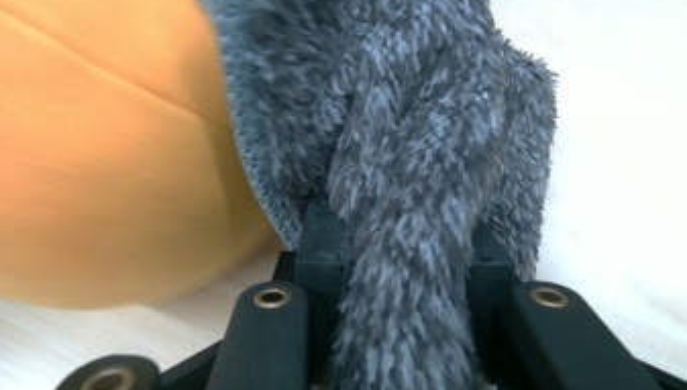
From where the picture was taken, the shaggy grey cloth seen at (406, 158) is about 84 millimeters away.
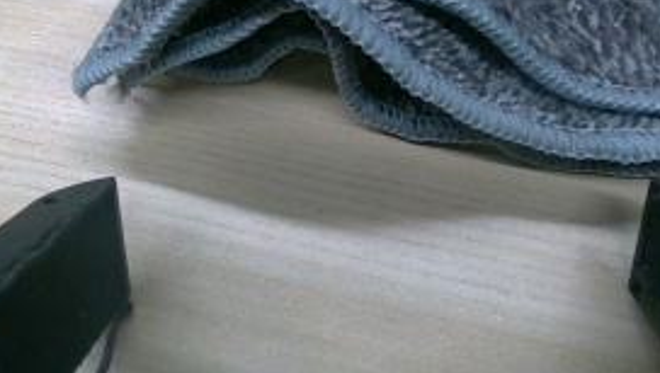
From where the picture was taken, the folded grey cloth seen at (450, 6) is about 86 millimeters away.
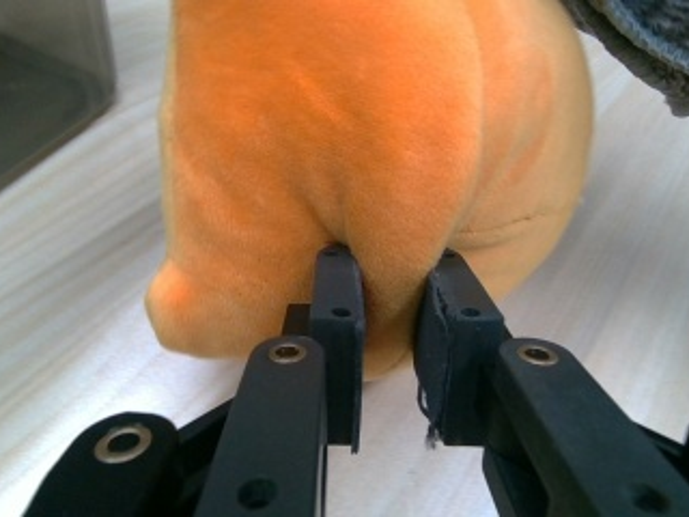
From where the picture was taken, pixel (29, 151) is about 200 millimeters away.
